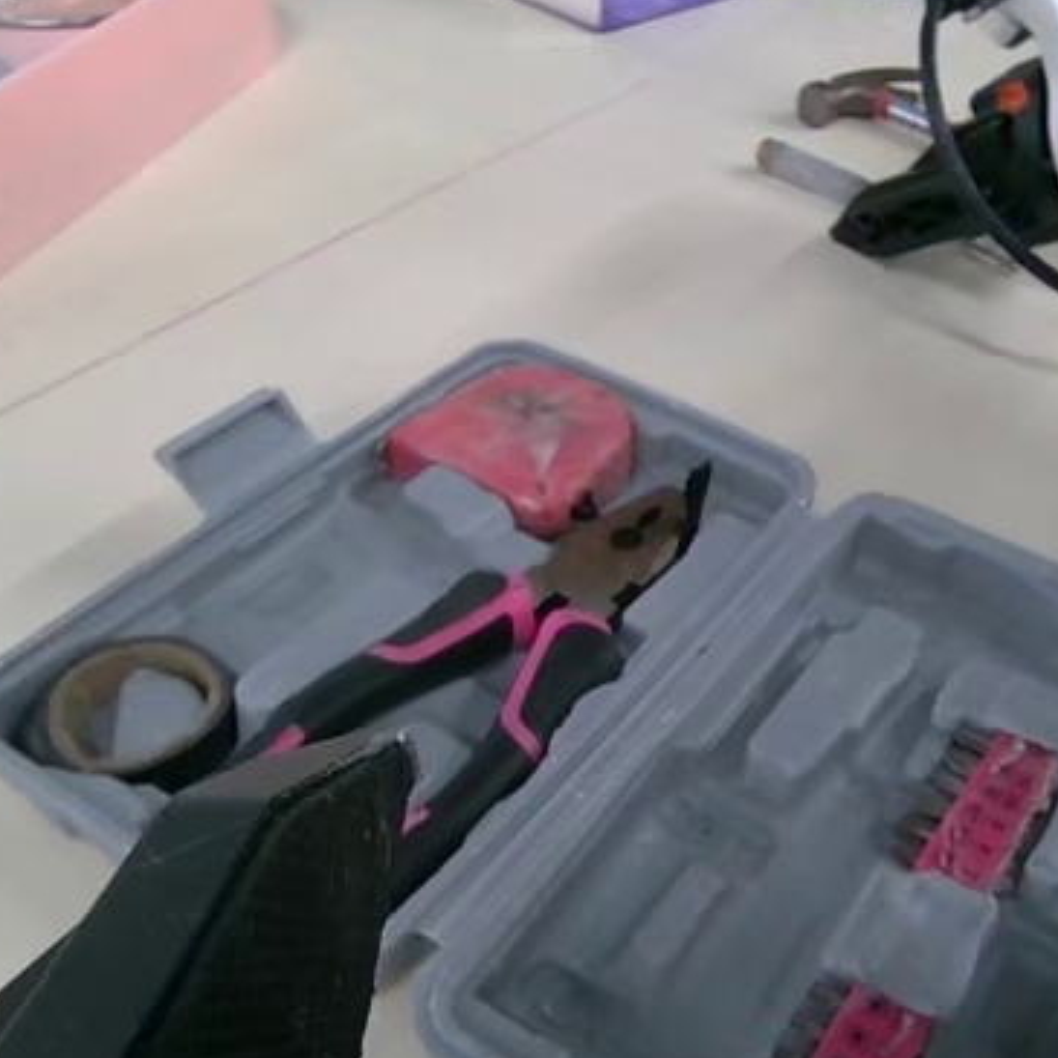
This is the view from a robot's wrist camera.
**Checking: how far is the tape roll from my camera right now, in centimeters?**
25.3 cm or so.

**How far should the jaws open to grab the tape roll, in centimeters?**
About 4.4 cm.

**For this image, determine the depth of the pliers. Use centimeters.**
It's about 28.8 cm away.

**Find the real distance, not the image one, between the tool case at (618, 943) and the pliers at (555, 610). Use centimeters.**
9.3 cm or so.

